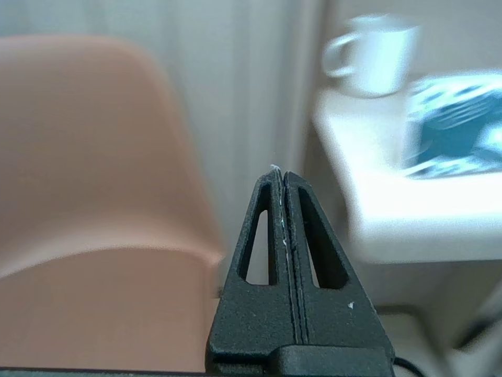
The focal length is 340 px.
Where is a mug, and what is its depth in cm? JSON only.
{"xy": [383, 37], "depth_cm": 46.2}
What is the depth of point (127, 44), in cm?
58.3
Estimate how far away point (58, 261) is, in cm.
67.0
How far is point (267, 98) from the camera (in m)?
0.694
